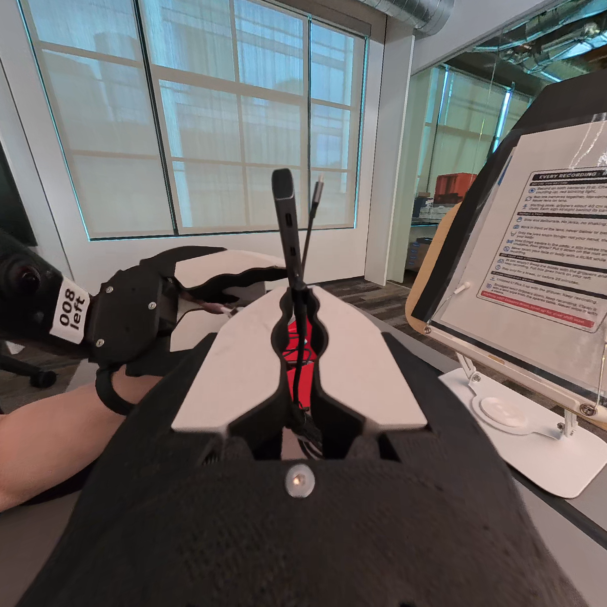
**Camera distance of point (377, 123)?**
approximately 315.3 cm

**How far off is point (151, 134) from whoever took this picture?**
approximately 227.4 cm

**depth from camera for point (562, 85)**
approximately 39.1 cm

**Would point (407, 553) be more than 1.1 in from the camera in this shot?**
yep

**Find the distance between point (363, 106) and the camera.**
approximately 304.3 cm

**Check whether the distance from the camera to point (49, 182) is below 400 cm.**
yep

